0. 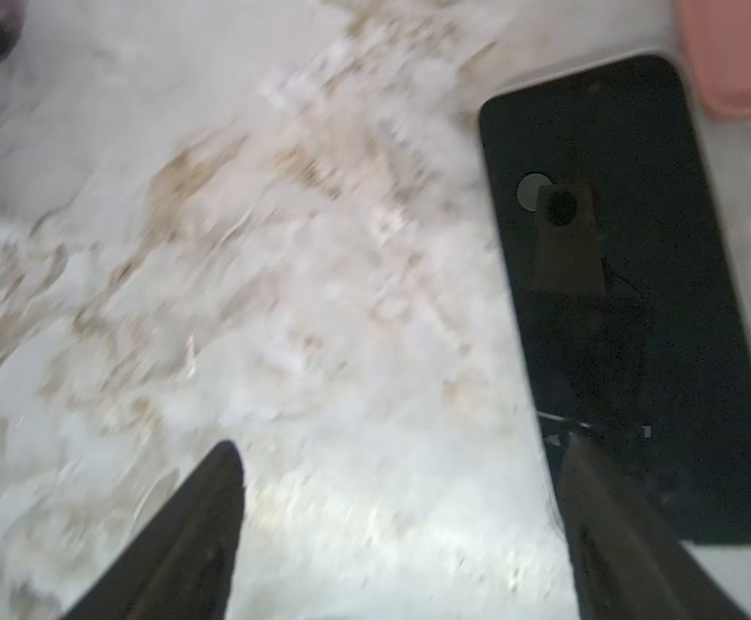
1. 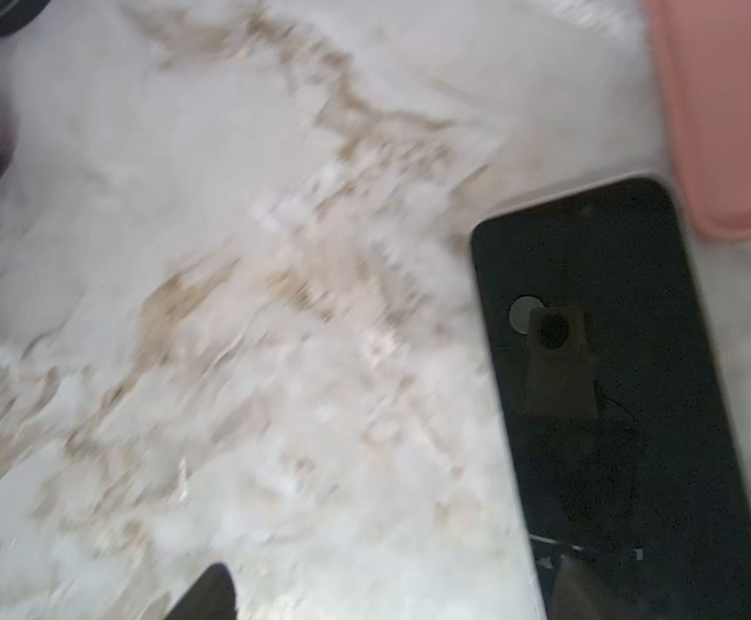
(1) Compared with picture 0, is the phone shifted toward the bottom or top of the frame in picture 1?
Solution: bottom
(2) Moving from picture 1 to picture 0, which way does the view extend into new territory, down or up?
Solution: down
